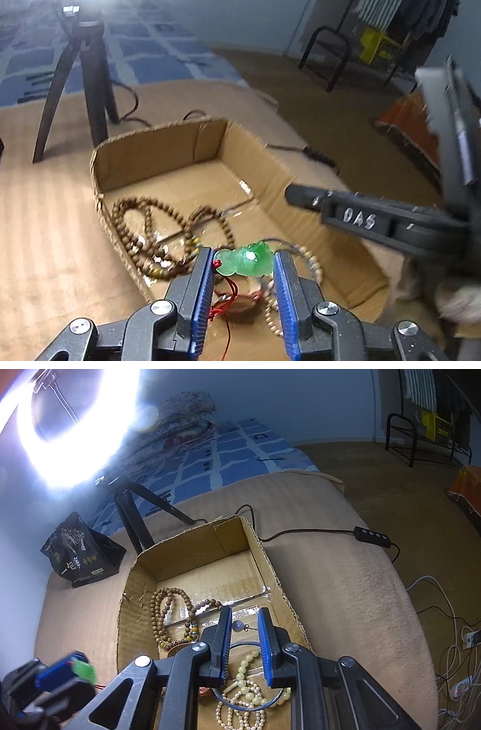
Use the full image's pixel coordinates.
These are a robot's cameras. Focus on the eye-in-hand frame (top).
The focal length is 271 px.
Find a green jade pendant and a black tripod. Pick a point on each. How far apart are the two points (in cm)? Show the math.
Green jade pendant: at (247, 260), depth: about 11.9 cm
Black tripod: at (94, 78), depth: about 21.0 cm
Difference across the image: about 19.4 cm
Depth difference = 21.0 - 11.9 = 9.1 cm
Distance = sqrt(difference across the image^2 + depth difference^2) = sqrt(19.4^2 + 9.1^2) = 21.4 cm
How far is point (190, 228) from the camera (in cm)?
25.0
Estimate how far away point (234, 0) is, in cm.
141.9
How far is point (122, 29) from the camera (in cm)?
65.9
